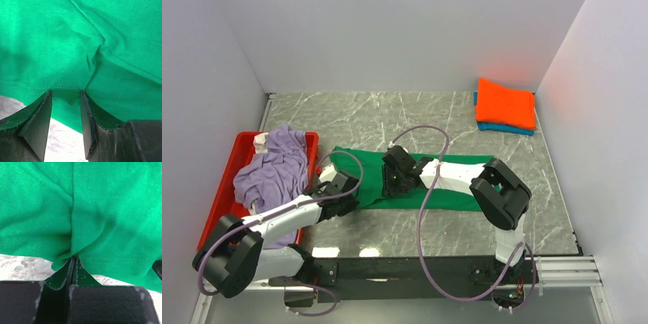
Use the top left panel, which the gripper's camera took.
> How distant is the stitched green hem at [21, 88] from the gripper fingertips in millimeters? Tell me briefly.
About 64 millimeters from the stitched green hem at [21, 88].
